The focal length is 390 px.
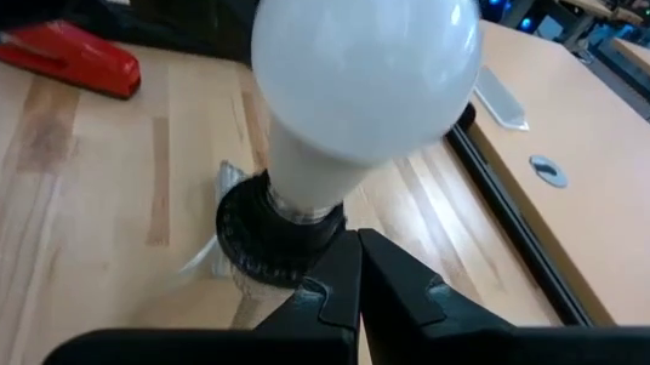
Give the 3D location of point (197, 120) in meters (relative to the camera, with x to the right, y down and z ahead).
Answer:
(-0.154, -0.074, 0.477)

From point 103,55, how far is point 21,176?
0.159 m

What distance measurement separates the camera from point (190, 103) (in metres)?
0.493

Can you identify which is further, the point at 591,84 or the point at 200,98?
the point at 591,84

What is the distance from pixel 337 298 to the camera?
67mm

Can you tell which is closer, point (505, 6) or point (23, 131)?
point (23, 131)

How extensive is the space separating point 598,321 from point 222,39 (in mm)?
567

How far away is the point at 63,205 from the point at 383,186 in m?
0.349

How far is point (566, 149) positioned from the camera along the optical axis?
0.775 metres

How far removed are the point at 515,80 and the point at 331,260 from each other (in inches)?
39.35

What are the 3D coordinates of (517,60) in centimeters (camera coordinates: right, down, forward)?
(51.8, -33.0, 104.6)

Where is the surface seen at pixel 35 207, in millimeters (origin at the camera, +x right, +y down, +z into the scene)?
(-247, 22, 339)

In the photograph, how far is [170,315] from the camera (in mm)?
318

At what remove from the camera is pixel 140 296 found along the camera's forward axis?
1.052 ft

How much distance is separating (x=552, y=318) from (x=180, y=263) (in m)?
0.421

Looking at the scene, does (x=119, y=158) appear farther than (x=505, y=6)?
No

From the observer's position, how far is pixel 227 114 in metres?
0.503

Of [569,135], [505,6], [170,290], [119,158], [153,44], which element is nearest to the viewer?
[170,290]

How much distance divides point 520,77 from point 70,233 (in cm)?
98.2

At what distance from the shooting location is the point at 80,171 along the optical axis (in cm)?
37.7

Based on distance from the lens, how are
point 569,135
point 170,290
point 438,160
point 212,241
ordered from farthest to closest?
point 569,135
point 438,160
point 212,241
point 170,290

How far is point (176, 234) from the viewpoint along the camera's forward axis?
0.367m

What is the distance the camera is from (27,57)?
430mm
